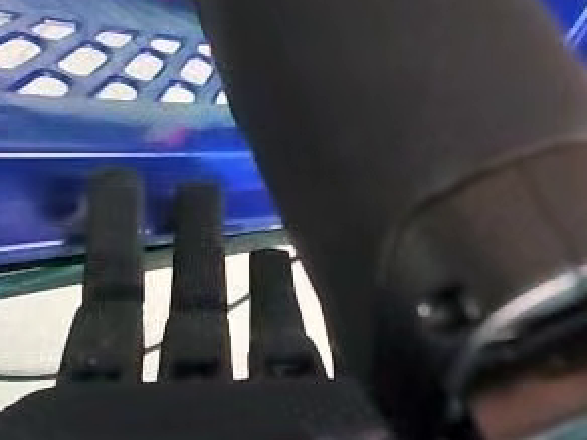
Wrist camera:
distance camera to the point at x=242, y=177 (centimetres) = 19.2
the point at x=9, y=57 or the point at x=57, y=153 in front = point at x=57, y=153
the point at x=21, y=91 or the point at x=206, y=228 in front = point at x=206, y=228
Euclidean distance the point at x=57, y=153 to the point at x=21, y=91 (centimetres) = 3.5
the point at x=206, y=145 depth estimate (centimetres) = 18.7
camera-to-point at x=250, y=199 distance (centimetres) = 19.4
